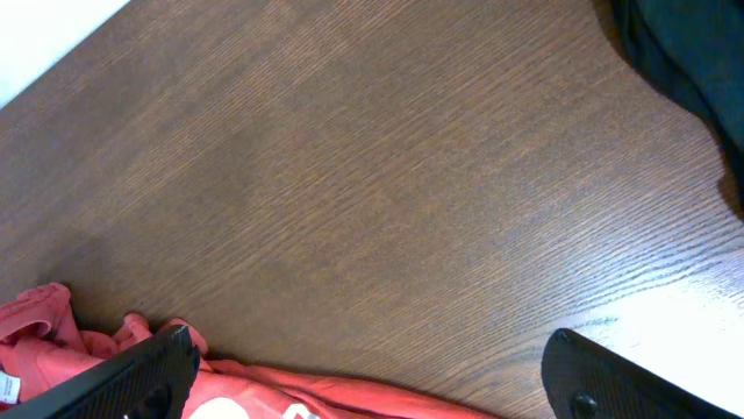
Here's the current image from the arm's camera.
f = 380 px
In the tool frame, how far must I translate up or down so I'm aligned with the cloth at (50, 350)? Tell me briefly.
The gripper should go 14.6 cm down.
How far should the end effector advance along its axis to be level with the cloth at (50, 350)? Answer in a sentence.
The axial distance from the jaws to the cloth at (50, 350) is 14.1 cm.
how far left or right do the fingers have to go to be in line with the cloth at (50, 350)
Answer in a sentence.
To be in line with the cloth at (50, 350), the fingertips should slide 24.4 cm to the left.
